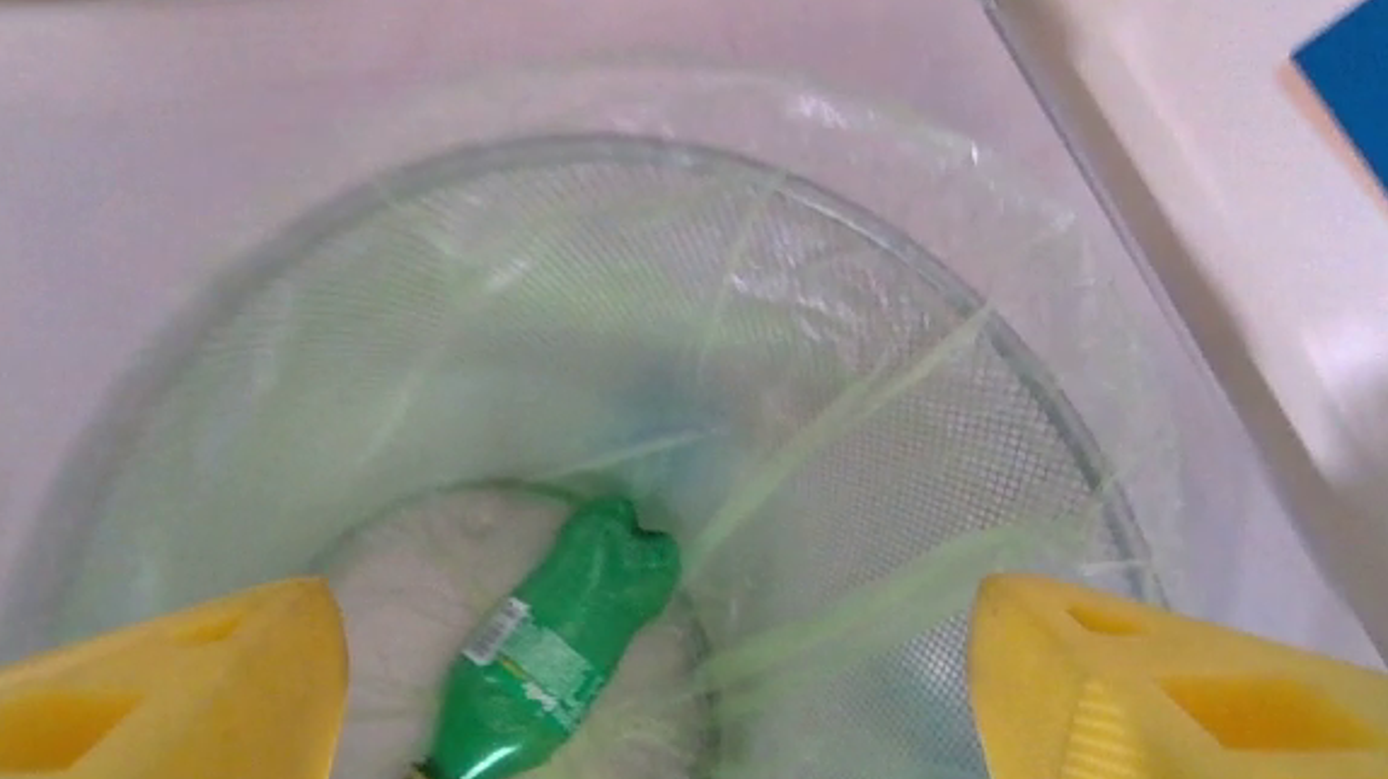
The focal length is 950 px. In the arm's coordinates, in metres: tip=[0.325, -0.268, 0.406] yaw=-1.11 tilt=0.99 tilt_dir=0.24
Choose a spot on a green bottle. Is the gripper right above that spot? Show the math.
Green bottle: pixel (538, 661)
Where the gripper would land: (387, 762)
Offset right in the image ≈ 0.054 m
Offset up in the image ≈ 0.038 m
Image right, in the arm's axes = (cos(yaw), sin(yaw)) = (cos(-1.11), sin(-1.11)) = (0.445, -0.896)
Image up, in the arm's axes = (-sin(yaw), cos(yaw)) = (0.896, 0.445)
Move = offset right * image right + offset up * image up = 0.054 * (0.445, -0.896) + 0.038 * (0.896, 0.445) = (0.058, -0.031) m
Goal = tip + move = (0.325, -0.268) + (0.058, -0.031) = (0.383, -0.299) m
Distance to move = sqrt(0.058^2 + (-0.031)^2) = 0.066 m
Lined up (within 0.02 m)? 0.066 >= 0.02, so no
